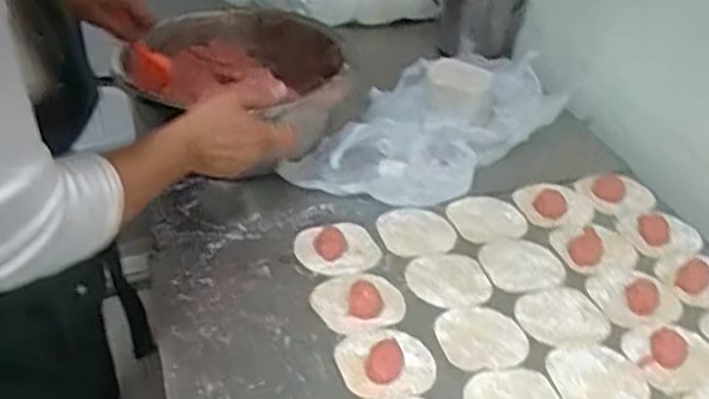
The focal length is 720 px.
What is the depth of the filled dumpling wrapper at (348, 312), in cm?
72.2
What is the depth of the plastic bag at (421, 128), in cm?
94.9
